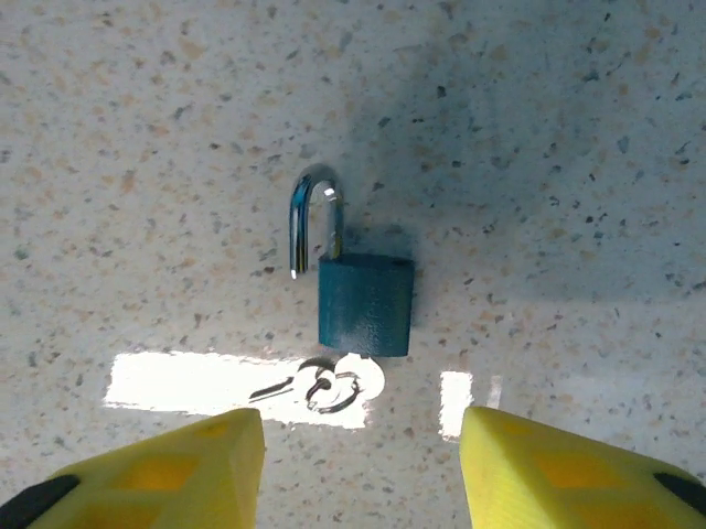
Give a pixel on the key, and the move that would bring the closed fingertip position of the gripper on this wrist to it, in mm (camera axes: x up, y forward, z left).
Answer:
(351,380), offset (1, 35, 2)

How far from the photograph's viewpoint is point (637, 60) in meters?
0.10

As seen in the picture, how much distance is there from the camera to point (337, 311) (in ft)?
0.36

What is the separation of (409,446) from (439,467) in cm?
1.2

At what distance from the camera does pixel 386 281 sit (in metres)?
0.11

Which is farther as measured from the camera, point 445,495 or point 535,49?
point 445,495

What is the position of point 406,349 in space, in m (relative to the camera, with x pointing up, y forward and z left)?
(-0.021, 0.113, -0.014)

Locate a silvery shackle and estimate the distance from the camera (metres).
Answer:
(299,219), 0.106 metres

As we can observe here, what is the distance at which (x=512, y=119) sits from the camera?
3.98 inches

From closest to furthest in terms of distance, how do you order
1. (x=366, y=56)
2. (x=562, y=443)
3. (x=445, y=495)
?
(x=562, y=443), (x=366, y=56), (x=445, y=495)

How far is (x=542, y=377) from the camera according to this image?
4.80 inches

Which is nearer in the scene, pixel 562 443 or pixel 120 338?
pixel 562 443

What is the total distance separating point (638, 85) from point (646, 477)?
82 millimetres

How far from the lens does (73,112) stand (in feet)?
0.36

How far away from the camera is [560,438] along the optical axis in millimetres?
74

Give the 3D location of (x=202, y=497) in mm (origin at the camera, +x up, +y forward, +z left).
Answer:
(-32, 61, 22)

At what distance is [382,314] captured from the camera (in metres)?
0.11

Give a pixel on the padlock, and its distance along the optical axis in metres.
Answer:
(364, 305), 0.108 metres

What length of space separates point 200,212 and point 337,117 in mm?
45

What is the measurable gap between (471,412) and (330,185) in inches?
2.48
